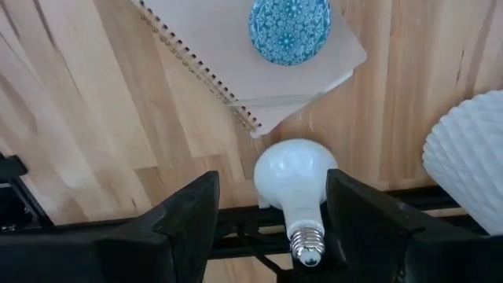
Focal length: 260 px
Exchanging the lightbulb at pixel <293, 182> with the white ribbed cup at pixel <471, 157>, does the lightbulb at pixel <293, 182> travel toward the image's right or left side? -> right
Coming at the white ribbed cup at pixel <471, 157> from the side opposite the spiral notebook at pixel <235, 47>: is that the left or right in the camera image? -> right
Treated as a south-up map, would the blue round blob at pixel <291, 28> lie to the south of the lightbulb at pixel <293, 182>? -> yes
